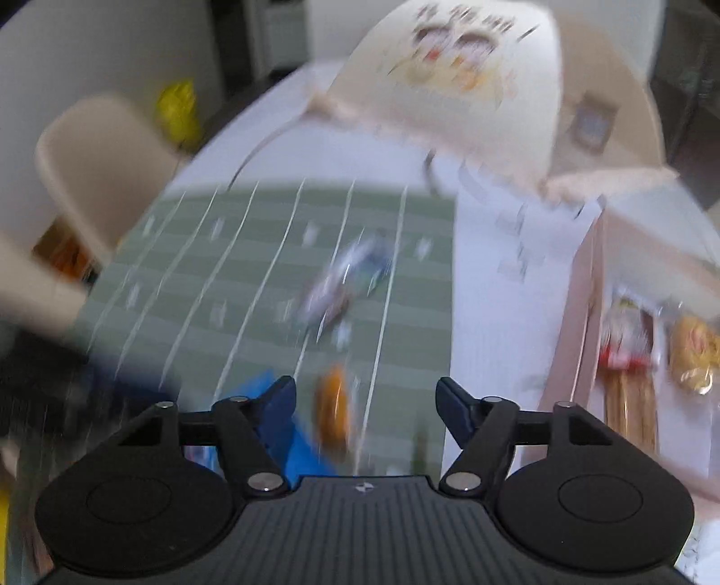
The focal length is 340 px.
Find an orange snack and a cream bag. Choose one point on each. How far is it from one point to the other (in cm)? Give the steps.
Orange snack: pixel (333, 412), depth ≈ 16.8 cm
Cream bag: pixel (473, 89), depth ≈ 33.2 cm
Difference across the image ≈ 35.0 cm
Depth difference = 33.2 − 16.8 = 16.4 cm
Total distance = √(difference across the image² + depth difference²) = √(35.0² + 16.4²) = 38.7 cm
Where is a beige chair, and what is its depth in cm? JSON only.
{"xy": [99, 157], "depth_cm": 59.2}
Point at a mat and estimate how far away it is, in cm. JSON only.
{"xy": [252, 269], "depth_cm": 25.6}
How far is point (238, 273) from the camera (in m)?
0.255
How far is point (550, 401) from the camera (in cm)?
17.0
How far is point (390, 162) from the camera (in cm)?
35.8
